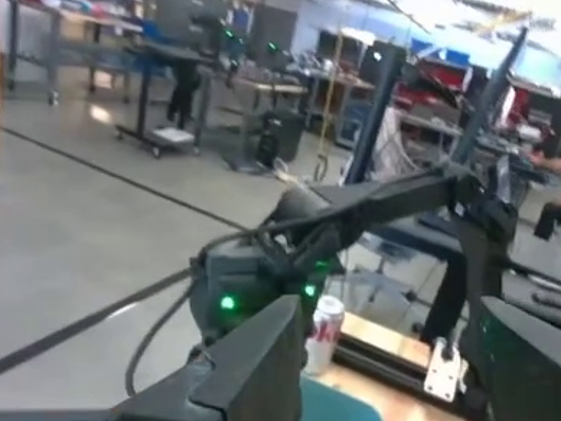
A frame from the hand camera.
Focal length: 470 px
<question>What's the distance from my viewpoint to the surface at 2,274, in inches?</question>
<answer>94.5 inches</answer>
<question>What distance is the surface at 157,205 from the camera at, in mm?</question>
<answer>3593 millimetres</answer>
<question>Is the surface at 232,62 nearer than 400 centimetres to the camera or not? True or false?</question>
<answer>false</answer>
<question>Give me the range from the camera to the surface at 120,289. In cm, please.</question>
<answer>247.3 centimetres</answer>
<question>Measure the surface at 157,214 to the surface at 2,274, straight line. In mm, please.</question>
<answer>1182 millimetres</answer>
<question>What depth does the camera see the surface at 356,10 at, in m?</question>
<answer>4.514 metres</answer>
